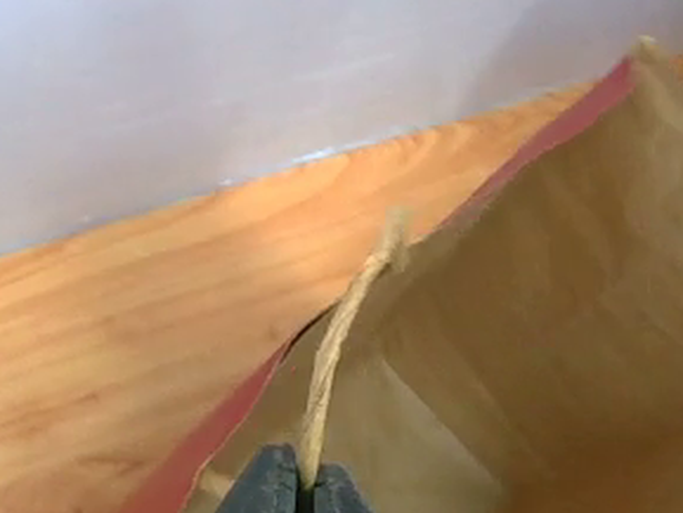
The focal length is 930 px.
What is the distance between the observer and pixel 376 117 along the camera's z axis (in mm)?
567

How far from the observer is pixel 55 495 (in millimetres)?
452

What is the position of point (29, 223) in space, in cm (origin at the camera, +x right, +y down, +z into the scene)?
(-16.7, -1.7, 49.3)

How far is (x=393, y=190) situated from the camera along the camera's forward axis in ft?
1.894

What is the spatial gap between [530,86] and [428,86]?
0.302 feet

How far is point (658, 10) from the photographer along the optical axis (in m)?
0.609

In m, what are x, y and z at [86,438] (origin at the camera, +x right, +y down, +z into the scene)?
(-0.133, 0.095, 0.468)

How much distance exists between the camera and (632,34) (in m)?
0.621

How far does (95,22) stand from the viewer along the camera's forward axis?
0.387 metres

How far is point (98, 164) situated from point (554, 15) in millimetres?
275

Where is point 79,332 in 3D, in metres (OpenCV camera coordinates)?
(-0.142, 0.041, 0.494)

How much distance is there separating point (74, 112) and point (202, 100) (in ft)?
0.220

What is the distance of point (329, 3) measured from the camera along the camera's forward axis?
0.450 metres

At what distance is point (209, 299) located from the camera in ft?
1.701

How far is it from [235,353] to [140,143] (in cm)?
12.3

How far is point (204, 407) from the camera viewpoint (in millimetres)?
489

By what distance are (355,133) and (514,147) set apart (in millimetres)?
110

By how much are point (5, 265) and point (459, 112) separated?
0.973 ft
